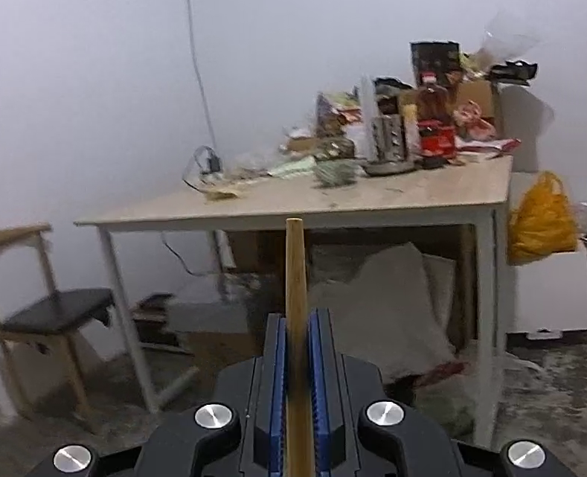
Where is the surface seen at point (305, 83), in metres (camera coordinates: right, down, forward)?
(0.062, -0.803, 2.290)

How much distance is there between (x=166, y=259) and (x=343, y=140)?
1.31 meters

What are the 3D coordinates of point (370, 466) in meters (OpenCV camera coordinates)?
(0.013, 0.039, 0.070)

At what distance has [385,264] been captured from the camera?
4.937 ft

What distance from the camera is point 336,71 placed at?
7.212 feet

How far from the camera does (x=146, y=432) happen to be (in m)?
1.41

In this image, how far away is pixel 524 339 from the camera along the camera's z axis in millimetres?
1573

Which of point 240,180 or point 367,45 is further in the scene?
point 367,45

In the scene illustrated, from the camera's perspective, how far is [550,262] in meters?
1.52

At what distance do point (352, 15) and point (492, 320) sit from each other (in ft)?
5.78

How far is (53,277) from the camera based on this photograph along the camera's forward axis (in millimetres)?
1706

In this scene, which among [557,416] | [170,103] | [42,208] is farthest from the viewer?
[170,103]

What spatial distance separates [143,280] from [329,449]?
7.273 ft

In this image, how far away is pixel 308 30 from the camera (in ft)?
7.23

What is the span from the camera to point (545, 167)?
6.037 ft

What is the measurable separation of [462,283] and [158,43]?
78.33 inches
